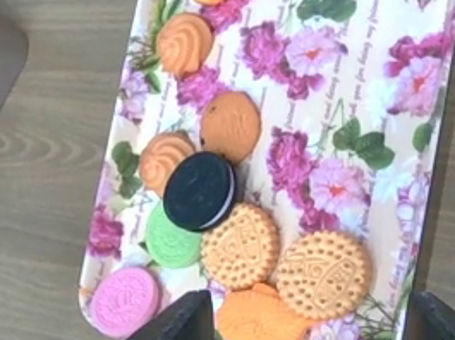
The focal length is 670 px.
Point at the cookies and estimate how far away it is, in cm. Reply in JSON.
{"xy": [241, 246], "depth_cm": 37.0}
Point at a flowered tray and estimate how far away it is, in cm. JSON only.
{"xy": [438, 74], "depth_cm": 34.1}
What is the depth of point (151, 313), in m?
0.394
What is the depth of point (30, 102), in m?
0.491
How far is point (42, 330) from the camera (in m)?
0.454
